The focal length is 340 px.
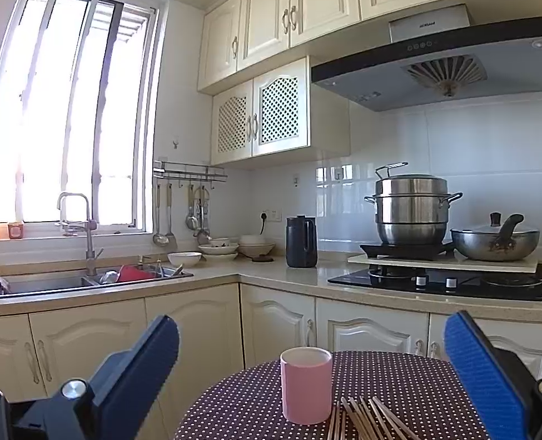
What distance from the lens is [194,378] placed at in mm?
1270

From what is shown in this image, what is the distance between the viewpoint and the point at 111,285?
3.739 ft

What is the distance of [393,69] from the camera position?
42.61 inches

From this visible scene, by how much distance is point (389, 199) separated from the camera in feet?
3.855

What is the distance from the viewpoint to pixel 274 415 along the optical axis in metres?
0.512

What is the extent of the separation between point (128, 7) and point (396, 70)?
65.70 inches

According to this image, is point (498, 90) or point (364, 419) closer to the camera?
point (364, 419)

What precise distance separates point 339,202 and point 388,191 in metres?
0.626

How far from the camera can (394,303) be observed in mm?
950

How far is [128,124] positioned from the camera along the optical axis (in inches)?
70.34

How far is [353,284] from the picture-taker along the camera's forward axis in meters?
1.147

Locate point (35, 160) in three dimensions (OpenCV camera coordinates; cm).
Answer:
(-120.5, -29.8, 141.6)

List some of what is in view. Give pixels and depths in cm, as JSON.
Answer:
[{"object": "pink ceramic cup", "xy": [306, 385], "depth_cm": 48.1}]

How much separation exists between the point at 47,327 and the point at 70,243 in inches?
26.07

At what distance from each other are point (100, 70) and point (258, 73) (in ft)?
2.996

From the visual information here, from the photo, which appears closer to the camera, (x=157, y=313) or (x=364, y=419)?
(x=364, y=419)

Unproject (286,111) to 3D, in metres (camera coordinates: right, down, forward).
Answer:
(0.066, -0.527, 1.614)

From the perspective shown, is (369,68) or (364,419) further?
(369,68)
